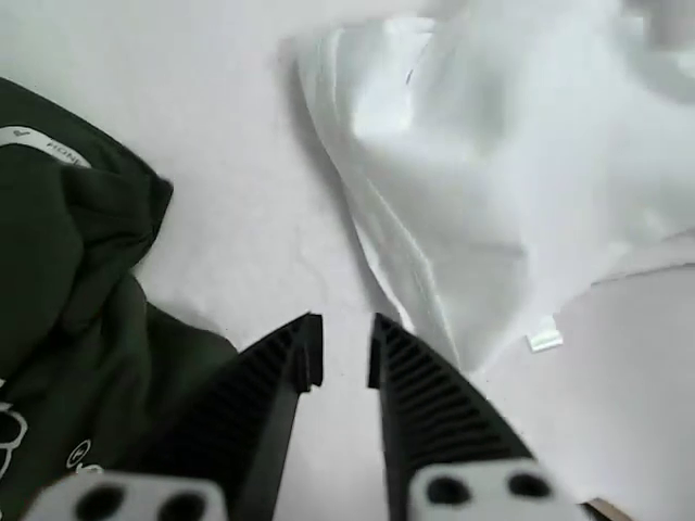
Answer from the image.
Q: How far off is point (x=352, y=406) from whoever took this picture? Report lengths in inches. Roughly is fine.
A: Its depth is about 9 inches.
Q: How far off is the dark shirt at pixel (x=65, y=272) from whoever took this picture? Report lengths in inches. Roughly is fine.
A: Its depth is about 7 inches.
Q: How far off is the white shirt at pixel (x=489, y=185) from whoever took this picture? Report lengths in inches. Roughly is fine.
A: Its depth is about 8 inches.
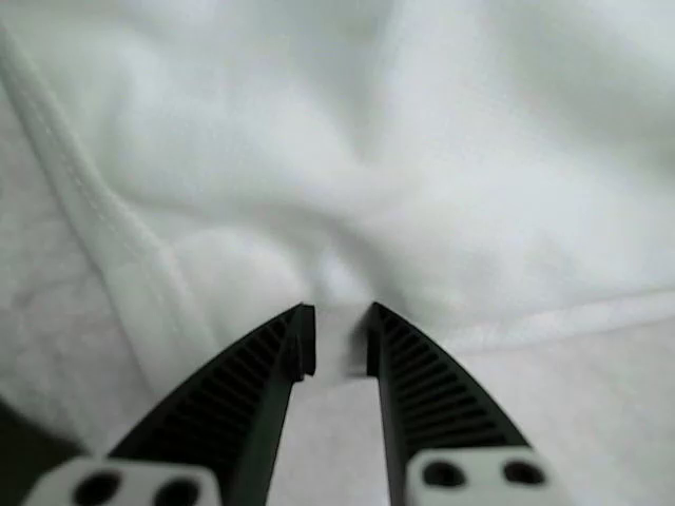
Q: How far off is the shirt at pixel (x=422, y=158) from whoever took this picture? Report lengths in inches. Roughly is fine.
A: Its depth is about 5 inches.
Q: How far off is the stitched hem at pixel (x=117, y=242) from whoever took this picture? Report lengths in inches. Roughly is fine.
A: Its depth is about 5 inches.
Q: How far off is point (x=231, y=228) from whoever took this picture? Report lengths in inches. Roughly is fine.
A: Its depth is about 5 inches.
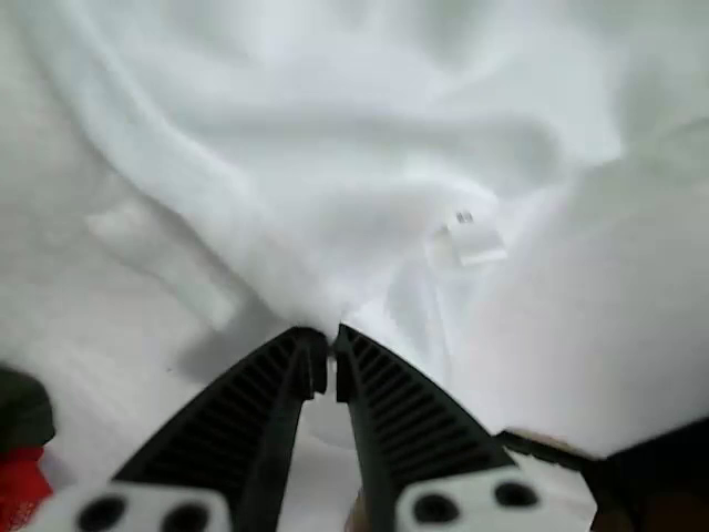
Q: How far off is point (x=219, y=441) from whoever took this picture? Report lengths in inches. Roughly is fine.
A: Its depth is about 3 inches.
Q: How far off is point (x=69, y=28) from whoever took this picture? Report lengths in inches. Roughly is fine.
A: Its depth is about 5 inches.
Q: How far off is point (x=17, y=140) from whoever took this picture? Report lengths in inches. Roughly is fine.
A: Its depth is about 6 inches.
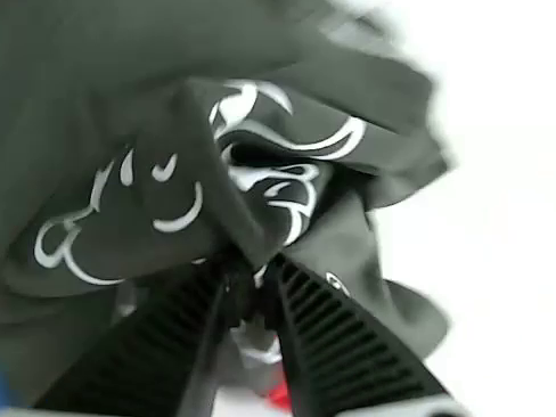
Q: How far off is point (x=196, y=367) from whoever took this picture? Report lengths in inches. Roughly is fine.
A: Its depth is about 4 inches.
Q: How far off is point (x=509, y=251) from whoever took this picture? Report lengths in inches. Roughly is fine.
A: Its depth is about 11 inches.
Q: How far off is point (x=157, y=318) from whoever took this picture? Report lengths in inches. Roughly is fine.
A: Its depth is about 4 inches.
